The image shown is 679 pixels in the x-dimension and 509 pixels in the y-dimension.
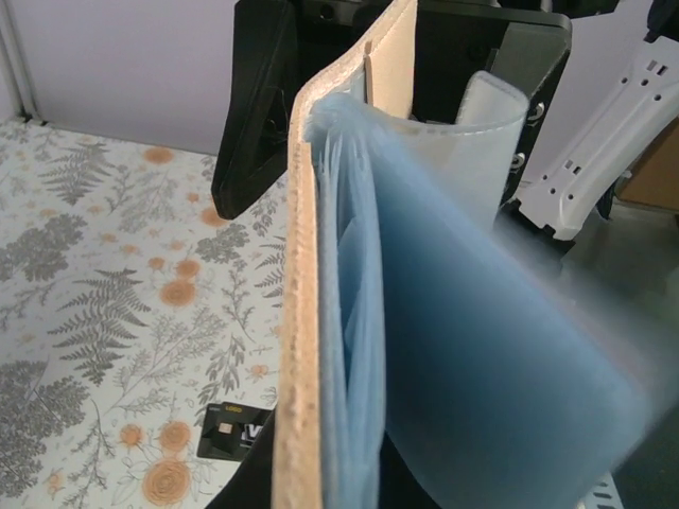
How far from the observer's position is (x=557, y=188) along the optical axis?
48.1 cm

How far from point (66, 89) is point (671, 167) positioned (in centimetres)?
103.8

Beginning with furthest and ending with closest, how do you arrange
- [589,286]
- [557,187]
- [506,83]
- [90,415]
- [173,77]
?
[173,77] → [589,286] → [557,187] → [90,415] → [506,83]

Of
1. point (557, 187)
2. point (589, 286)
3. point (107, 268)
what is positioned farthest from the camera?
point (589, 286)

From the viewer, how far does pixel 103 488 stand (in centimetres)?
37.7

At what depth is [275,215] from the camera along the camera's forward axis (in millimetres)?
666

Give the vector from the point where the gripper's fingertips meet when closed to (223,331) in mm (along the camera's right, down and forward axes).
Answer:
(-128, 52, 415)

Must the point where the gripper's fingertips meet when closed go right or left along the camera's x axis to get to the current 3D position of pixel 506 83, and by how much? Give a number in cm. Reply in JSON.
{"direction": "right", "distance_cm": 5.3}

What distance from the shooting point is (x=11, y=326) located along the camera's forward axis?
46.3cm

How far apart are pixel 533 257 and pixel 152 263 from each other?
0.440 meters

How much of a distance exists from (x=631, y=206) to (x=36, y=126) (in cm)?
103.9

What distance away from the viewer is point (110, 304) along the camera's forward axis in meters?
0.507

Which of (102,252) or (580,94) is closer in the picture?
(102,252)

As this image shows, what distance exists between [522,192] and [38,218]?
59.7 centimetres

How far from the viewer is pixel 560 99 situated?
742 millimetres

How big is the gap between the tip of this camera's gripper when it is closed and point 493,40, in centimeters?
13.2

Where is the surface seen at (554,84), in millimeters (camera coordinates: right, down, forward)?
(67, -53, 146)

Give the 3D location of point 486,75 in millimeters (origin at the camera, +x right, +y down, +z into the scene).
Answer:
(44, -54, 141)

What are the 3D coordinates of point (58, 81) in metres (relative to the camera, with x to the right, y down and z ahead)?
(-0.472, -0.292, 0.742)

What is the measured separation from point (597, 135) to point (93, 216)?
1.975 feet

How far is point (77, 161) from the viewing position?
672 millimetres

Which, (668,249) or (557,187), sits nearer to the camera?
(557,187)

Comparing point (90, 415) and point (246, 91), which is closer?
point (246, 91)

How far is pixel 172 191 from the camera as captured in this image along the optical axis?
2.172 ft

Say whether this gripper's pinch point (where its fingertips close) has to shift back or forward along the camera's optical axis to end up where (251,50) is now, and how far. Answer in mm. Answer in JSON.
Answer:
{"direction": "forward", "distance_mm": 58}

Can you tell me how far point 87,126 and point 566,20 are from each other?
850 millimetres

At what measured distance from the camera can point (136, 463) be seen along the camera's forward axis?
15.58 inches
